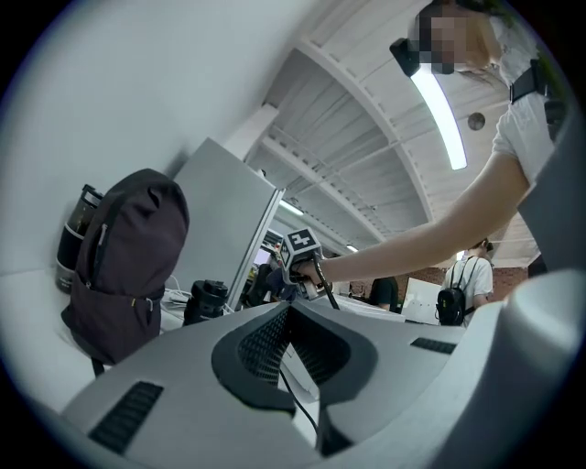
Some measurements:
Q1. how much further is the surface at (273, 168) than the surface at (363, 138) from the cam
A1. 1.27 m, approximately.

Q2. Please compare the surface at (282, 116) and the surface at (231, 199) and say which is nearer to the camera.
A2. The surface at (231, 199), it seems.

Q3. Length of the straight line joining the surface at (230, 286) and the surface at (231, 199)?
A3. Approximately 0.45 m.

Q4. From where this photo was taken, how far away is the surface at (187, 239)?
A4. Roughly 0.54 m.

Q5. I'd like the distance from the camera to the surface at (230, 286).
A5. 0.66 m, roughly.

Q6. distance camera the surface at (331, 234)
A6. Estimated at 4.37 m.

